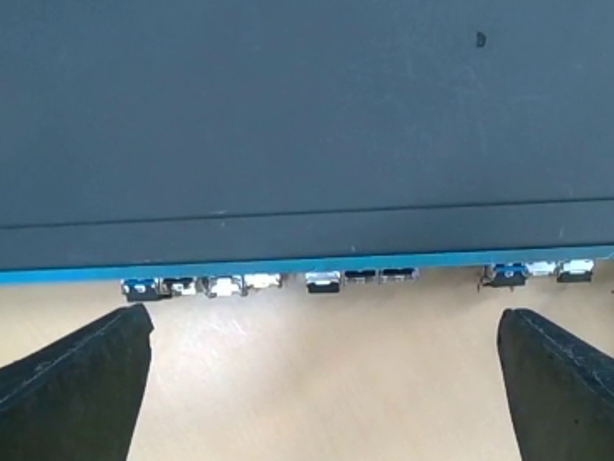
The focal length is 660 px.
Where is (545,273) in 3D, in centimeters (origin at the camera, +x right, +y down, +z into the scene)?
(9.0, 1.6, 24.3)

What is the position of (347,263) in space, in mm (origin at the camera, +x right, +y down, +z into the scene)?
(14, 12, 229)

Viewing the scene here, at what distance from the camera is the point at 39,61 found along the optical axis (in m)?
0.245

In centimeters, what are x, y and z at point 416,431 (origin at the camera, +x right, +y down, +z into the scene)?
(4.5, 8.2, 26.3)

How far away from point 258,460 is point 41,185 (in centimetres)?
13.6

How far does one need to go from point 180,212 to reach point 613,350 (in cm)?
17.8

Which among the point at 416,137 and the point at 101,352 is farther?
the point at 416,137

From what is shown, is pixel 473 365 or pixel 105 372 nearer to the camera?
pixel 105 372

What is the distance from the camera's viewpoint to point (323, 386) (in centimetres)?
26.8

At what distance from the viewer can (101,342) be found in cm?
12.7

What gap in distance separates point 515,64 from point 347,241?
85 millimetres

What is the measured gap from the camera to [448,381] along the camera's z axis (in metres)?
0.263

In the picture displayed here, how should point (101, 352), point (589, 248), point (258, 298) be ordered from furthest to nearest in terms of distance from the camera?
point (258, 298)
point (589, 248)
point (101, 352)

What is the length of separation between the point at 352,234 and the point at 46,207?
0.110m

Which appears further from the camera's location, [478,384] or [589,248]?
[478,384]

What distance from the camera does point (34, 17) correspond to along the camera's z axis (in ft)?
0.809

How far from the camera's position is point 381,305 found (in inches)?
10.56

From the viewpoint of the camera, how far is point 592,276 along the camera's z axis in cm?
26.0

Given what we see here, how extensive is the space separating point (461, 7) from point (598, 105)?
0.192 ft

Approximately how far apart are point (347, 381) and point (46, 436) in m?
0.176

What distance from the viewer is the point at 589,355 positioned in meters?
0.108

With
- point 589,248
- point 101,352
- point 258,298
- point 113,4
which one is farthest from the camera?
point 258,298

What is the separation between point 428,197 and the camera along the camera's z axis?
22.8cm
